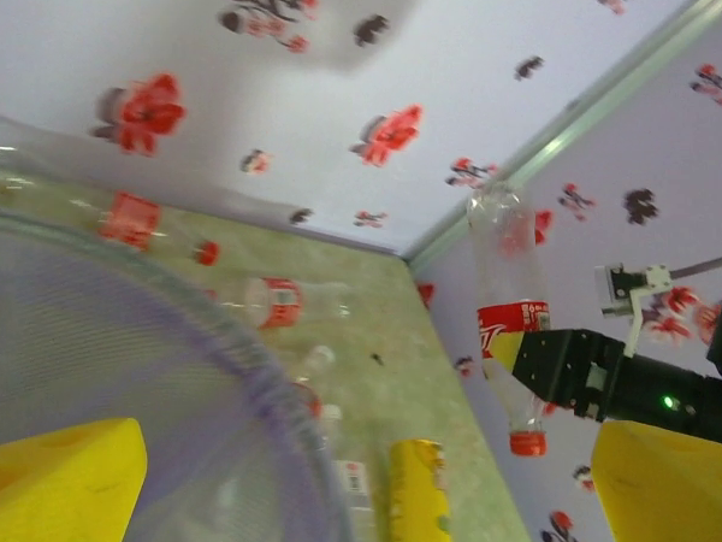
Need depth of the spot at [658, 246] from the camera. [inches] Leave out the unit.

28

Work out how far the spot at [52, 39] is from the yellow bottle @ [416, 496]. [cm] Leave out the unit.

60

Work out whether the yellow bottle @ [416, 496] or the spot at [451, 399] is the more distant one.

spot at [451, 399]

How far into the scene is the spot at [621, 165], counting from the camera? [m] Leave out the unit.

0.75

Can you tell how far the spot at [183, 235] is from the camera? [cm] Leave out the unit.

57

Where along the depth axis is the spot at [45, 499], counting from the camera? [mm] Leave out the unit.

67

